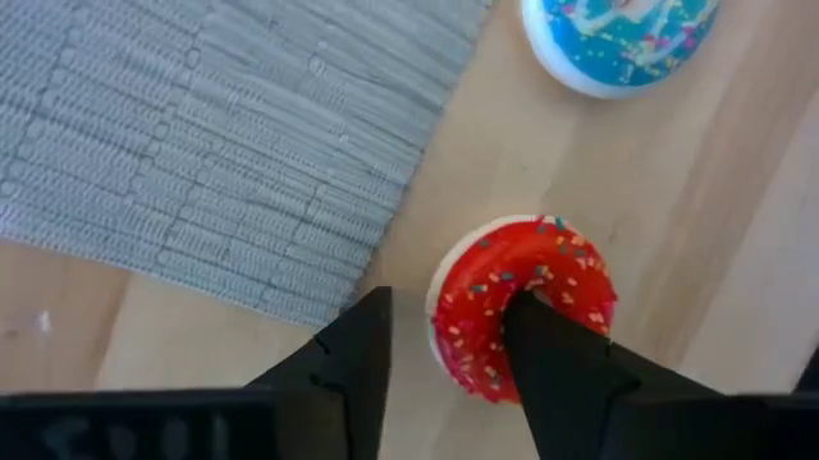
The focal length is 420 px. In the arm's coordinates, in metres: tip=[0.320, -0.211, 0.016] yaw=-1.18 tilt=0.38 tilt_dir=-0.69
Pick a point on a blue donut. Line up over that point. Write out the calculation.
Blue donut: at (617, 42)
Going straight down, the gripper lands at: (451, 306)
Offset right in the picture ≈ 0.043 m
Offset up in the picture ≈ 0.068 m
Picture right, in the arm's axes = (cos(yaw), sin(yaw)) = (cos(-1.18), sin(-1.18)) = (0.381, -0.925)
Picture up, in the arm's axes = (-sin(yaw), cos(yaw)) = (0.925, 0.381)
Move = offset right × picture right + offset up × picture up = 0.043 × (0.381, -0.925) + 0.068 × (0.925, 0.381) = (0.079, -0.014) m
Goal = tip + move = (0.320, -0.211) + (0.079, -0.014) = (0.399, -0.225) m
Distance to move = √(0.079² + (-0.014)²) = 0.080 m
Lined up before the move (within 0.02 m)? 0.080 ≥ 0.02, so no
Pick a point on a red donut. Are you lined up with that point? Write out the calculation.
Red donut: at (483, 284)
Going straight down, the gripper lands at: (451, 306)
Offset right in the picture ≈ 0.007 m
Offset up in the picture ≈ 0.007 m
Picture right, in the arm's axes = (cos(yaw), sin(yaw)) = (cos(-1.18), sin(-1.18)) = (0.381, -0.925)
Picture up, in the arm's axes = (-sin(yaw), cos(yaw)) = (0.925, 0.381)
Move = offset right × picture right + offset up × picture up = 0.007 × (0.381, -0.925) + 0.007 × (0.925, 0.381) = (0.009, -0.004) m
Goal = tip + move = (0.320, -0.211) + (0.009, -0.004) = (0.329, -0.215) m
Distance to move = √(0.009² + (-0.004)²) = 0.010 m
Lined up (within 0.02 m)? 0.010 < 0.02, so yes
